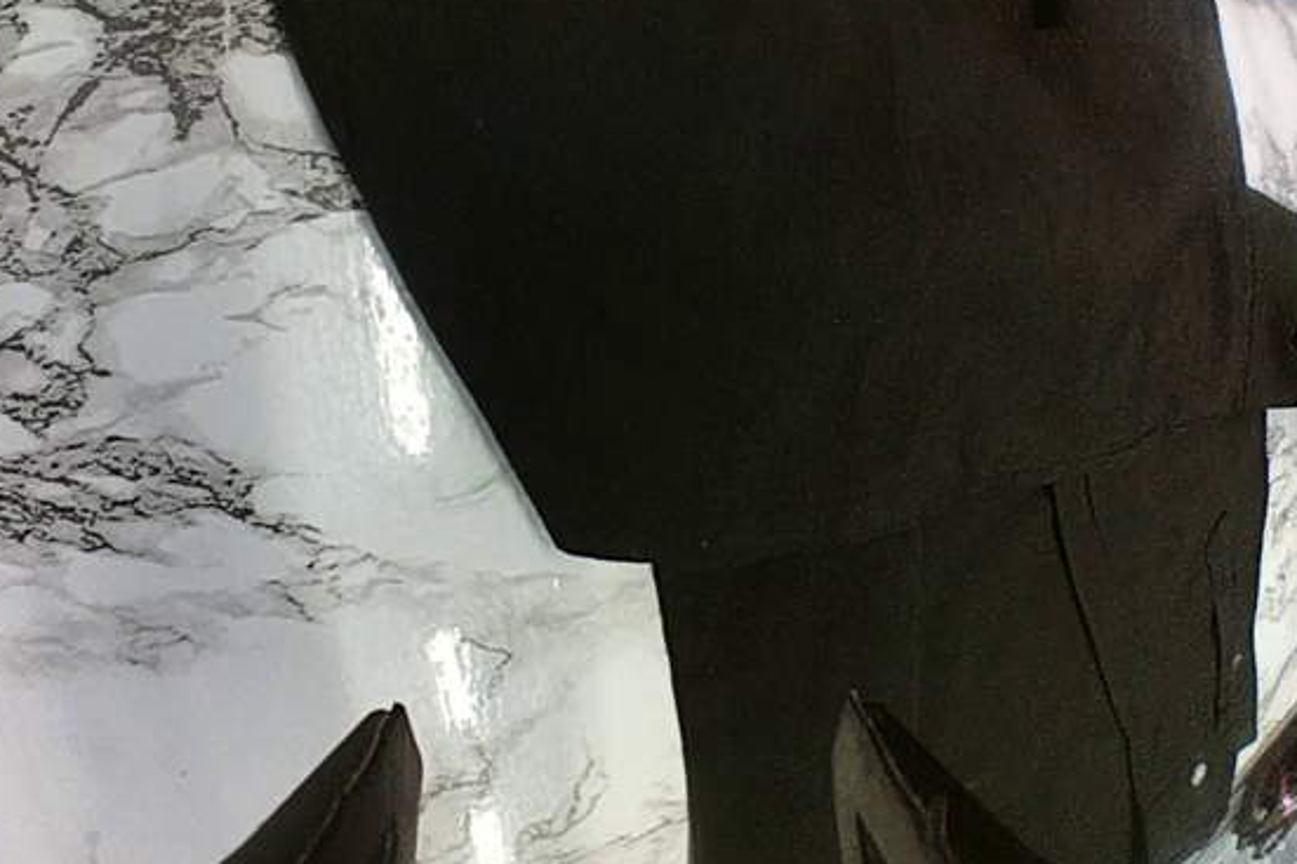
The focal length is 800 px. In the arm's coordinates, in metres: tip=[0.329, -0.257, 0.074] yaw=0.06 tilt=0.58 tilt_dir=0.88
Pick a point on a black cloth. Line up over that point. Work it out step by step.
Black cloth: pixel (554, 15)
Going straight down, the gripper lands at: (494, 597)
Gap right in the picture: about 0.009 m
Gap up in the picture: about 0.113 m
Picture right, in the arm's axes = (cos(yaw), sin(yaw)) = (cos(0.06), sin(0.06)) = (0.998, 0.060)
Picture up, in the arm's axes = (-sin(yaw), cos(yaw)) = (-0.060, 0.998)
Move = gap right * picture right + gap up * picture up = 0.009 * (0.998, 0.060) + 0.113 * (-0.060, 0.998) = (0.002, 0.113) m
Goal = tip + move = (0.329, -0.257) + (0.002, 0.113) = (0.331, -0.144) m
Distance to move = sqrt(0.002^2 + 0.113^2) = 0.113 m
Lined up to begin with (within 0.02 m)? 0.113 >= 0.02, so no
